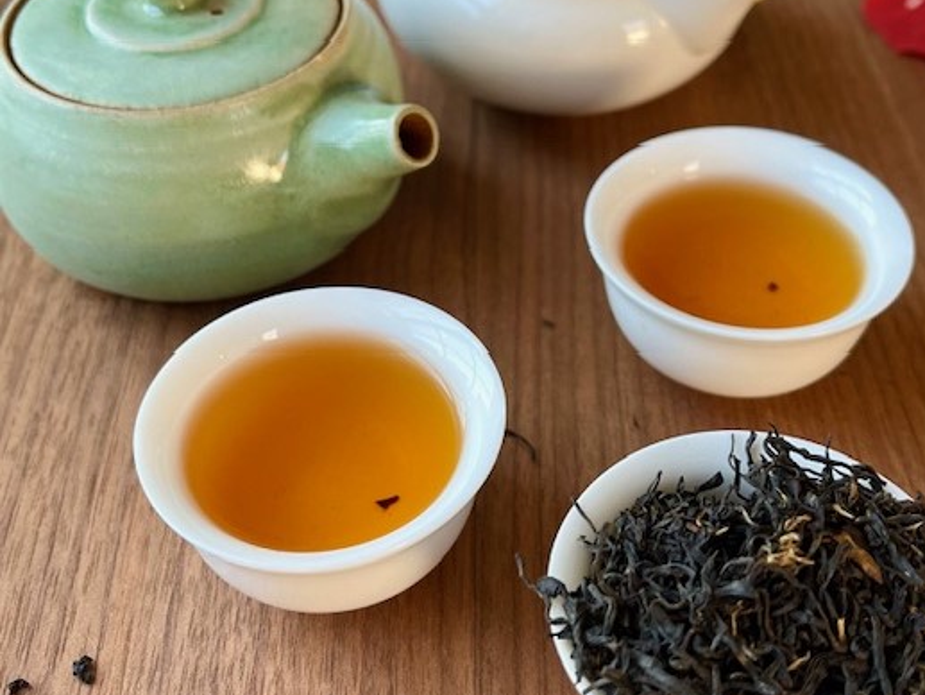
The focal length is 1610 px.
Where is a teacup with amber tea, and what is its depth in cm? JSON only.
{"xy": [321, 445], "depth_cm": 31.7}
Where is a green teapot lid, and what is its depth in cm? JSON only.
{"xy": [172, 22], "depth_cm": 32.9}
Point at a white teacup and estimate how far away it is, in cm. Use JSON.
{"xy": [346, 563], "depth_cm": 27.5}
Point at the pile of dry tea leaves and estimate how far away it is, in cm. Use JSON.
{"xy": [768, 611], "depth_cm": 27.0}
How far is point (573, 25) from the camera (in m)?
0.36
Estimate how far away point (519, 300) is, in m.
0.36
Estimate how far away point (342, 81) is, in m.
0.34
